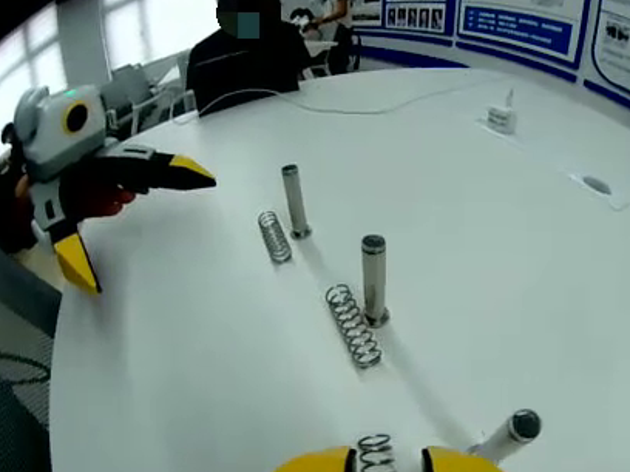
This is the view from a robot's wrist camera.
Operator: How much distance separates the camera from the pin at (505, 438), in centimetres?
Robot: 7.6 centimetres
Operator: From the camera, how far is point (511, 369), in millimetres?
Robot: 140 millimetres
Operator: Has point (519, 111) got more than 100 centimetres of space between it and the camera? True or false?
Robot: false
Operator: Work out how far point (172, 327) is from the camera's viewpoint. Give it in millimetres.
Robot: 201 millimetres
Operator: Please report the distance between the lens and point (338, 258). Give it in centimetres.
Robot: 22.8 centimetres
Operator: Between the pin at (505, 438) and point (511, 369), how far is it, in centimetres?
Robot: 7.8 centimetres
